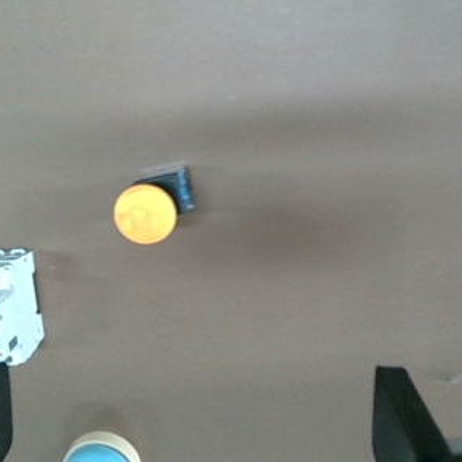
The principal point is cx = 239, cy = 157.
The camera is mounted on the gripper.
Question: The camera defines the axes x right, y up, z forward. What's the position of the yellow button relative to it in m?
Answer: (-0.060, -0.033, 0.393)

